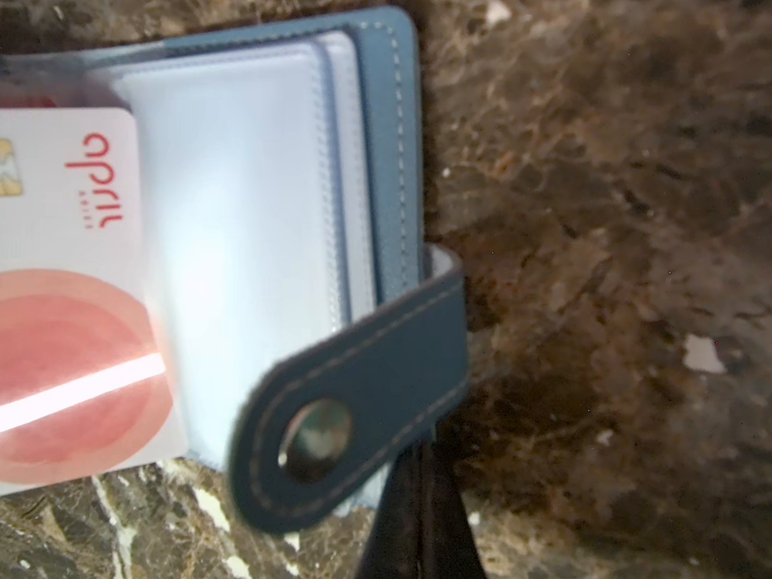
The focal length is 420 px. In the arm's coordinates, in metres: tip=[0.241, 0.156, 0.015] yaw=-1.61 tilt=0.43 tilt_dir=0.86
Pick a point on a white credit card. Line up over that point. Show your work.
White credit card: pixel (37, 261)
Where the gripper would land: (419, 451)
Offset right in the picture: about -0.080 m
Offset up in the picture: about 0.044 m
Picture right, in the arm's axes = (cos(yaw), sin(yaw)) = (cos(-1.61), sin(-1.61)) = (-0.039, -0.999)
Picture up, in the arm's axes = (-sin(yaw), cos(yaw)) = (0.999, -0.039)
Move = offset right * picture right + offset up * picture up = -0.080 * (-0.039, -0.999) + 0.044 * (0.999, -0.039) = (0.047, 0.078) m
New position = tip + move = (0.241, 0.156) + (0.047, 0.078) = (0.288, 0.234) m
Length of the move = sqrt(0.047^2 + 0.078^2) = 0.091 m
Lined up to begin with (within 0.02 m)? 0.091 >= 0.02, so no
